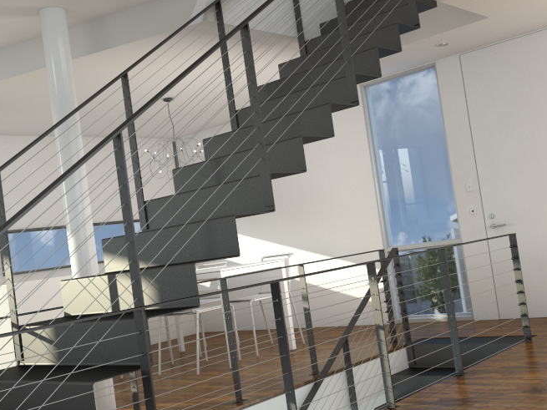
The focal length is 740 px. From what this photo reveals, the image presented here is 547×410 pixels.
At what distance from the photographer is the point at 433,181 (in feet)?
20.8

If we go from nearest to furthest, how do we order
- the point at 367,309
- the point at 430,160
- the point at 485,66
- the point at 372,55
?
the point at 372,55 < the point at 485,66 < the point at 430,160 < the point at 367,309

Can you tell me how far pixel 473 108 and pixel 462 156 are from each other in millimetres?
401

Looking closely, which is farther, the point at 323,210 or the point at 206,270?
the point at 323,210

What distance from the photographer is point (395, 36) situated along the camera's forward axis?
4146mm

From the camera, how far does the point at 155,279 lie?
9.72ft

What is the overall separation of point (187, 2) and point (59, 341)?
88.7 inches

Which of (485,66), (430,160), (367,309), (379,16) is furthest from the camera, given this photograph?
(367,309)

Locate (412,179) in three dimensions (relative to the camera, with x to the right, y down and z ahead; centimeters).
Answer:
(123, -23, 646)

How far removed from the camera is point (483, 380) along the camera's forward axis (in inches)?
150

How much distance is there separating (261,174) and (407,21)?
5.68 feet

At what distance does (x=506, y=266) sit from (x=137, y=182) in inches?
131

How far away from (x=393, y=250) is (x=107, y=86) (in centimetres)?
254

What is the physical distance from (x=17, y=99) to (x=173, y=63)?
1317 mm

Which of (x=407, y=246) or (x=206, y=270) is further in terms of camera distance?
(x=407, y=246)

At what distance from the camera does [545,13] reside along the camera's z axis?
5124 millimetres

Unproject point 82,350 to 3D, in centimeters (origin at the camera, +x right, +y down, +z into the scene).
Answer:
(-73, 56, 289)

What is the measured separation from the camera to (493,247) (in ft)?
19.4

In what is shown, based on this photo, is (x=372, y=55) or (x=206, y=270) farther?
(x=206, y=270)

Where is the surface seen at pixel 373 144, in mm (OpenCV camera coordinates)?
(914, -556, 6704)

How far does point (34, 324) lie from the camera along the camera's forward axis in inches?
125

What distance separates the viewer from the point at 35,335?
3115mm

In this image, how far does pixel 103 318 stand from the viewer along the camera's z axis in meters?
2.90
